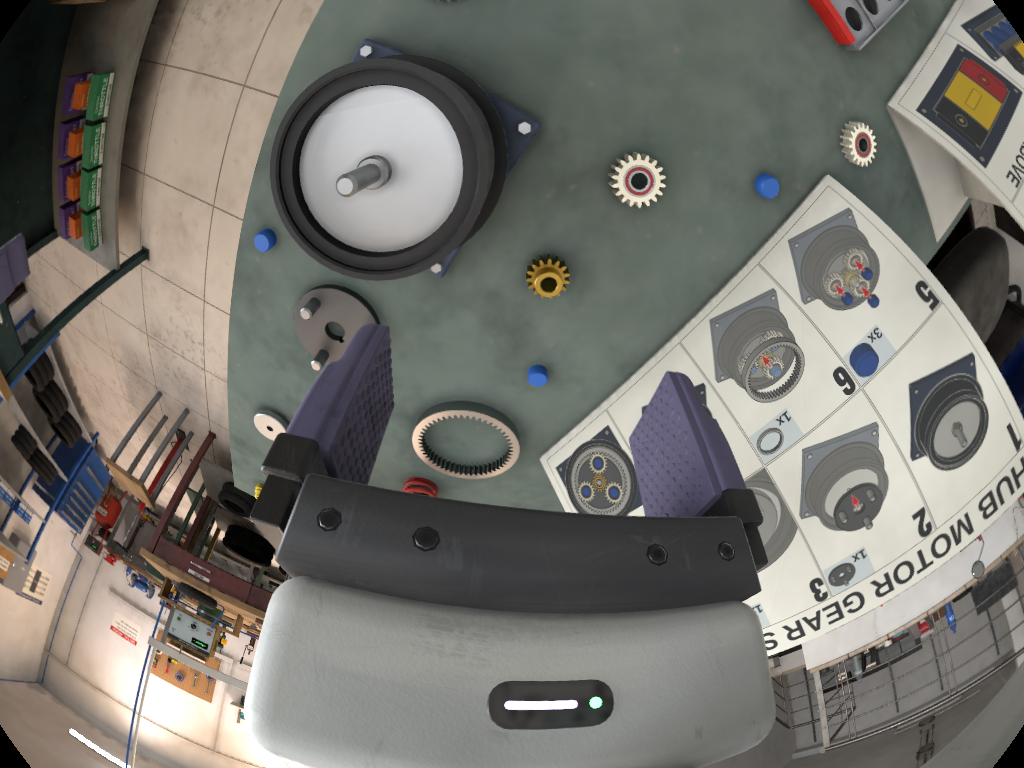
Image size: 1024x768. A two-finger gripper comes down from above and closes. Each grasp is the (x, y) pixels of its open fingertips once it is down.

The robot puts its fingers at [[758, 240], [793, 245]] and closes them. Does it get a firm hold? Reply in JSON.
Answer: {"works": false, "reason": "misses"}

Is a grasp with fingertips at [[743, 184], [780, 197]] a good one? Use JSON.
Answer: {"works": true}

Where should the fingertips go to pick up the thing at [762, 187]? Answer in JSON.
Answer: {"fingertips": [[757, 206], [771, 162]]}

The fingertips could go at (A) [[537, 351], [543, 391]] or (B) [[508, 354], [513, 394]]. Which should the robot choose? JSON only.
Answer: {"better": "A", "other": "misses"}

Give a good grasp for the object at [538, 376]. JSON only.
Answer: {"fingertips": [[516, 373], [560, 371]]}

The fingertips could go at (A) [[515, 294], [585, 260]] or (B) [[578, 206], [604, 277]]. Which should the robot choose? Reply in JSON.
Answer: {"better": "A", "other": "misses"}

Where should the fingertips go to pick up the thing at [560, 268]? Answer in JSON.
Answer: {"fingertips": [[512, 275], [581, 267]]}

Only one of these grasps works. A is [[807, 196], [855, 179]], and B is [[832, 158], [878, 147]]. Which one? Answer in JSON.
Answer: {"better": "B", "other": "misses"}

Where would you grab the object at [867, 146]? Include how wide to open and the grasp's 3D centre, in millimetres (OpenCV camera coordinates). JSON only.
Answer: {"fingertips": [[852, 174], [856, 110]], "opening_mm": 60, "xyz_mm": [290, -204, 166]}

